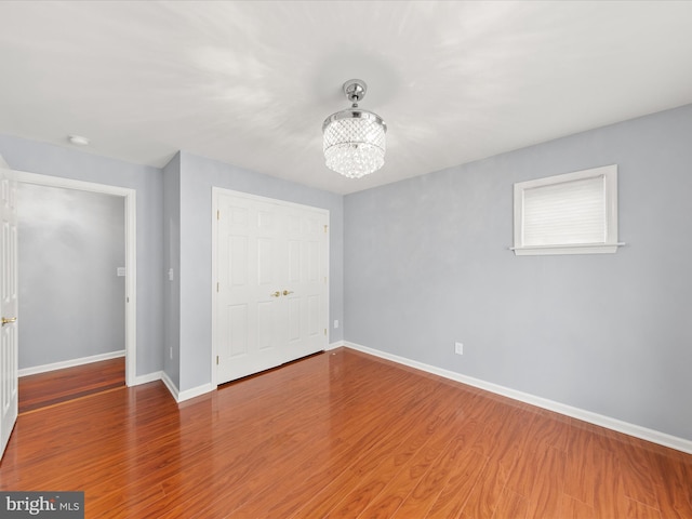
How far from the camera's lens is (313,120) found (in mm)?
2195

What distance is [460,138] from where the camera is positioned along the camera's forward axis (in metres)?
2.52

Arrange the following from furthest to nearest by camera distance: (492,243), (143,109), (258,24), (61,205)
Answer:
1. (61,205)
2. (492,243)
3. (143,109)
4. (258,24)

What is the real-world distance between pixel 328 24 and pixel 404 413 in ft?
9.28

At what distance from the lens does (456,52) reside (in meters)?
1.48

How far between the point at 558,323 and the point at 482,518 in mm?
1767

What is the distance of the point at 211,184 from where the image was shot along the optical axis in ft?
9.89

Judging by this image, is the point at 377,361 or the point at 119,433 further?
the point at 377,361

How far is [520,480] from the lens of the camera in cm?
175

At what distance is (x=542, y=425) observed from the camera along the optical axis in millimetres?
2326

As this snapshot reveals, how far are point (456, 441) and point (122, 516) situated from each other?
6.95ft

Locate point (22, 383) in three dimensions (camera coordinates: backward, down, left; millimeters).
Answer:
(-3082, 1360, 3558)

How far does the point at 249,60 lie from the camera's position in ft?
5.04

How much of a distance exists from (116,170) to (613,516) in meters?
4.77

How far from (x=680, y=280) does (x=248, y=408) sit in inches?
141

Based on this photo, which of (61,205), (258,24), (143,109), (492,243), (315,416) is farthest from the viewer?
(61,205)

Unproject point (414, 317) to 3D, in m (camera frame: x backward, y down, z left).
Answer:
(-3.59, 0.74, -0.88)

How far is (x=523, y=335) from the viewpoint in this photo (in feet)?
8.93

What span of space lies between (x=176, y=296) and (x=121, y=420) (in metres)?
1.11

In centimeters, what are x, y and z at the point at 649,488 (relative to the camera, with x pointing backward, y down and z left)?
(-168, 137, -182)

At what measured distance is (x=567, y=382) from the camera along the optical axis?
8.12ft

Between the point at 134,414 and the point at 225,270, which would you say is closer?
the point at 134,414

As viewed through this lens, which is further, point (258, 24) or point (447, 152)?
point (447, 152)
